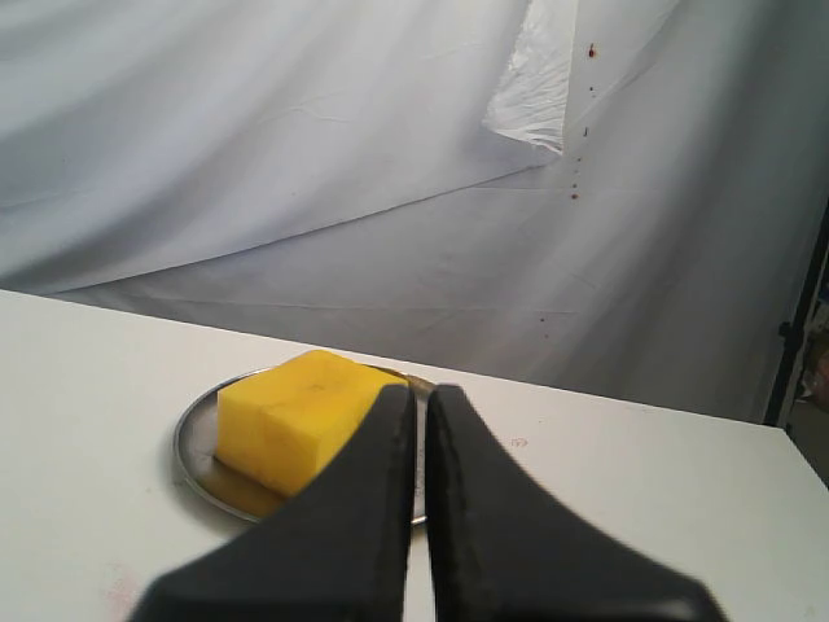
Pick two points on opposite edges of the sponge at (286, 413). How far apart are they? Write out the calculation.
Real span ~ 12.7 cm
Edge pixels: (234, 468), (341, 357)
Span in pixels = sqrt((341 - 234)**2 + (468 - 357)**2) = 154 px
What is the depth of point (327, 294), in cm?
127.9
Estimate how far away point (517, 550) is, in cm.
6.3
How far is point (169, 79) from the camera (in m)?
1.179
